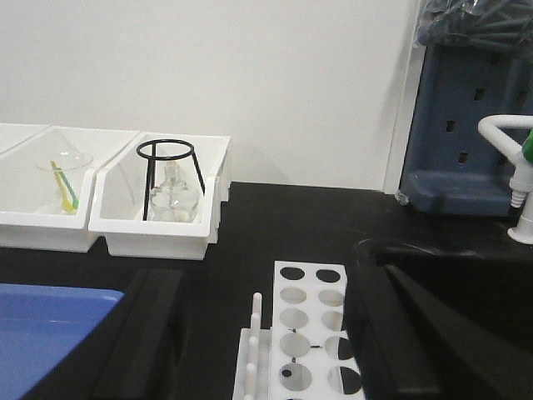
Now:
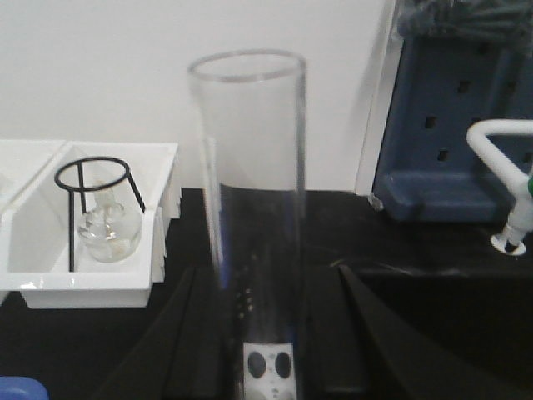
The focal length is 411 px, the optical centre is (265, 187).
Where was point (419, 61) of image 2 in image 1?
[439, 71]
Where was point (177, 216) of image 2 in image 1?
[227, 199]
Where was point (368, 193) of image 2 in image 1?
[395, 191]
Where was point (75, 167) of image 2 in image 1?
[150, 145]
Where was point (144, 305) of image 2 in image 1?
[201, 258]
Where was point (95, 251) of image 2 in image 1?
[161, 216]
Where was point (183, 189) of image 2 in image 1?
[232, 182]
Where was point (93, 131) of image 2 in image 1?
[160, 129]
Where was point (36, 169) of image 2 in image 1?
[118, 149]
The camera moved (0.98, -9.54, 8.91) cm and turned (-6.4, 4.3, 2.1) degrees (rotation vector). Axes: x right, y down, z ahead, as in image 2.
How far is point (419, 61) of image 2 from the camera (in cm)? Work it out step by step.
In image 1: (439, 71)
Lens distortion: small
With the camera's turn undone = (439, 71) rotated by (6.4, -4.3, -2.1) degrees = (404, 18)
Shift in y = 18 − 61 = -43 px
Pixels from centre = 18 − 187 = -169 px
Depth = (focal length × move down − pixels from centre × move ahead) / shift = (411 × (-9.54) − (-169) × 8.91) / (-43) = (-3920.94 − (-1505.79)) / (-43) = -2415.15 / (-43) = 56.2 cm
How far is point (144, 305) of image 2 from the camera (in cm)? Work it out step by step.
In image 1: (201, 258)
Lens distortion: small
With the camera's turn undone = (201, 258) rotated by (6.4, -4.3, -2.1) degrees = (172, 215)
Shift in y = 215 − 305 = -90 px
Pixels from centre = 215 − 187 = 28 px
Depth = (focal length × move down − pixels from centre × move ahead) / shift = (411 × (-9.54) − 28 × 8.91) / (-90) = (-3920.94 − 249.48) / (-90) = -4170.42 / (-90) = 46.3 cm
